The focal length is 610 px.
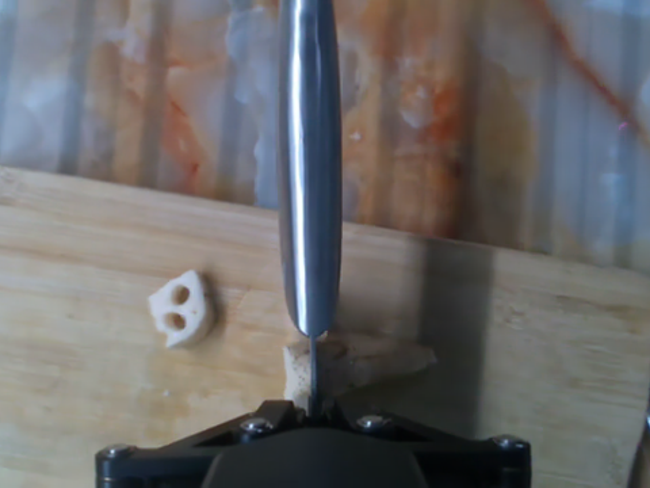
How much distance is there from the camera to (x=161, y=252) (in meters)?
0.290

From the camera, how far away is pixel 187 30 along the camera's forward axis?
0.316 meters

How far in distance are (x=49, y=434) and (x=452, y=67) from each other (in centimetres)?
26.5

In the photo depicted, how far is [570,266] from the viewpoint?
29.1cm

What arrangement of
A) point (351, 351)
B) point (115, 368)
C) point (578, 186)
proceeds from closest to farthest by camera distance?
point (351, 351)
point (115, 368)
point (578, 186)

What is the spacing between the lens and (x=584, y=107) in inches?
12.28

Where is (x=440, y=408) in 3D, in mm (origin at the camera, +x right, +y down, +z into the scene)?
(54, 77, 286)

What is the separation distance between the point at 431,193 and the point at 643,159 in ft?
0.355

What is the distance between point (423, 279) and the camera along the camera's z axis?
29.0cm

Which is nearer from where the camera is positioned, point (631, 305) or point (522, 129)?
point (631, 305)

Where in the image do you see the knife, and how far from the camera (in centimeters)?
(310, 163), 15.8 centimeters

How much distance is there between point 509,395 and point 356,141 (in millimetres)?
143

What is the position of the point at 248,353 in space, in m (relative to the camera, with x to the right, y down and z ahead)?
(-0.036, 0.051, 0.288)

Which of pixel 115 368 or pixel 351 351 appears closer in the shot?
pixel 351 351

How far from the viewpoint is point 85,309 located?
0.948ft

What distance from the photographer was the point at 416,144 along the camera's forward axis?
311mm

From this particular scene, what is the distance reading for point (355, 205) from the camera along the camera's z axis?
30.8 centimetres

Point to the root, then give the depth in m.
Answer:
[348,363], 0.248 m

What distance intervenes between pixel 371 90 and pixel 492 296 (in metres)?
0.120
